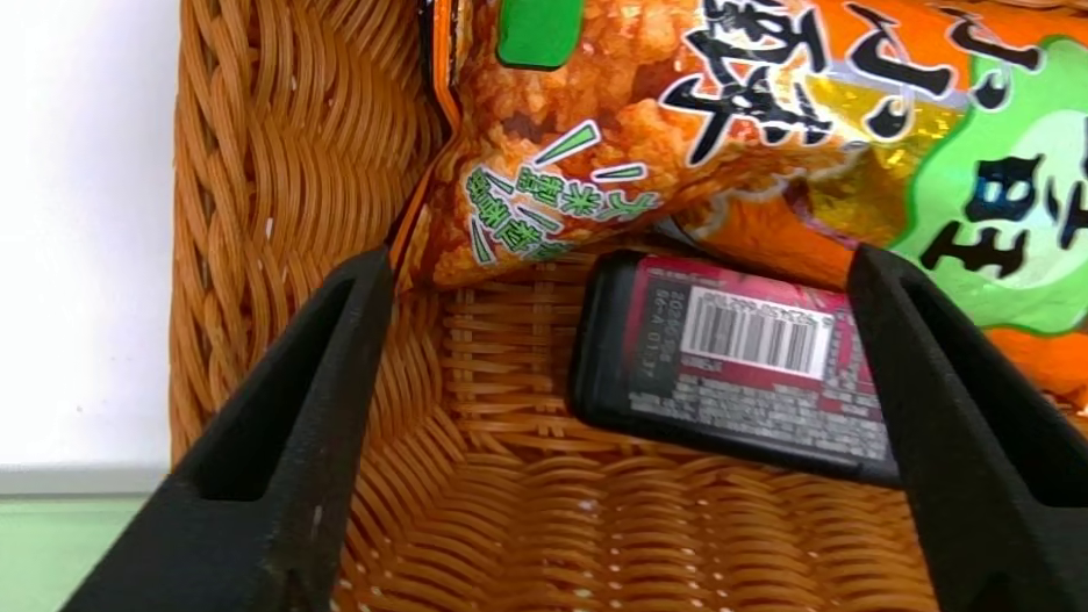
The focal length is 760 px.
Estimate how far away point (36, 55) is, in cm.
23.3
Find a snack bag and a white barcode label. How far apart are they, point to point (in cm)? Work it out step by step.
Snack bag: pixel (631, 138), depth: about 14.9 cm
White barcode label: pixel (745, 330), depth: about 19.5 cm
Offset in the image plane: about 5.2 cm
Depth offset = 19.5 - 14.9 = 4.6 cm
Total distance = sqrt(offset in the image plane^2 + depth offset^2) = sqrt(5.2^2 + 4.6^2) = 6.9 cm
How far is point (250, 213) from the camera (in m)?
0.145
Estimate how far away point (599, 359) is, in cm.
19.7
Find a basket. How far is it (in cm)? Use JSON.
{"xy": [585, 566], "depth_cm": 16.8}
